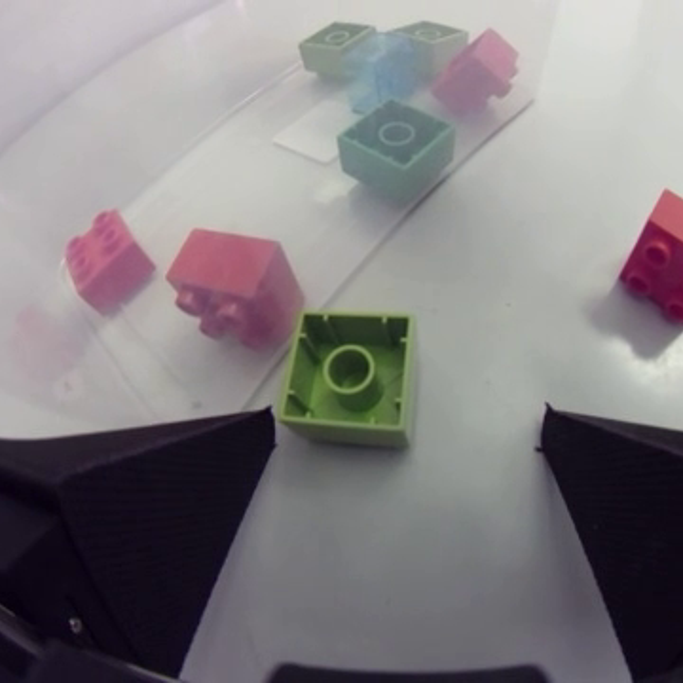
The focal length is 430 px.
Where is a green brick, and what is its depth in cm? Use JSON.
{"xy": [346, 395], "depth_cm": 10.3}
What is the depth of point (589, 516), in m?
0.078
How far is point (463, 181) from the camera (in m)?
0.166
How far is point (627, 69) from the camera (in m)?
0.211
